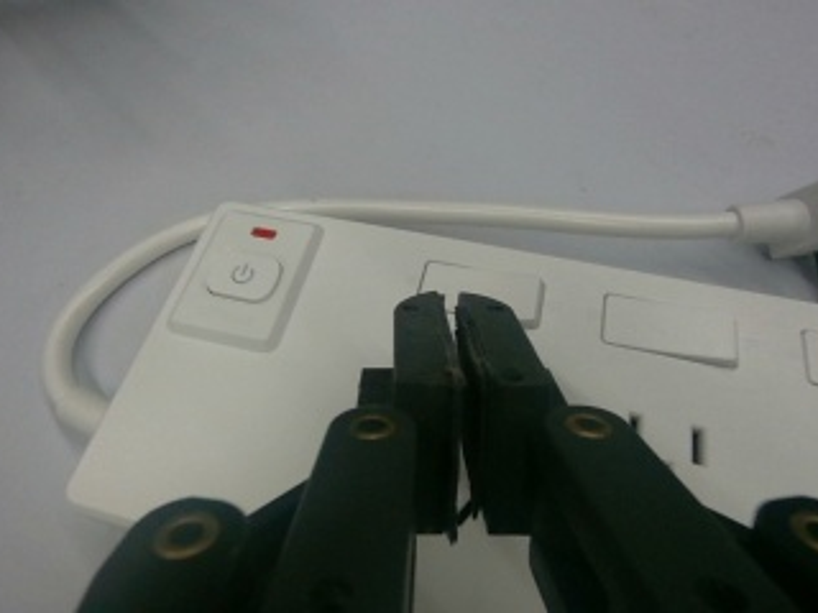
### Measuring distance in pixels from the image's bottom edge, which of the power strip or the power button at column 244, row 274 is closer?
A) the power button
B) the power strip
B

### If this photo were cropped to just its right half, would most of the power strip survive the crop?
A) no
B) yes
B

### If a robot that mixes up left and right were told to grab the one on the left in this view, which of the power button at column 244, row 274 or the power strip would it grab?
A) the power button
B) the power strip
B

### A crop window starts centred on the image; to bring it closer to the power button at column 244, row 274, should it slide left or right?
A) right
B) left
B

